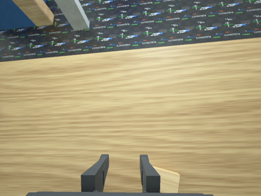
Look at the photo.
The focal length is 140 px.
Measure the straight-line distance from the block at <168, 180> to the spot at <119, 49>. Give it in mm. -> 1285 mm
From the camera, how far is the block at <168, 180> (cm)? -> 19.5 cm
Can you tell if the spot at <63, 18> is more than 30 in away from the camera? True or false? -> true
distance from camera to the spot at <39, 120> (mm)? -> 260 mm
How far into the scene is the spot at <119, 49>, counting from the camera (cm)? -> 134.3 cm
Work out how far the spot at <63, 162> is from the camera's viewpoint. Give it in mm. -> 233 mm
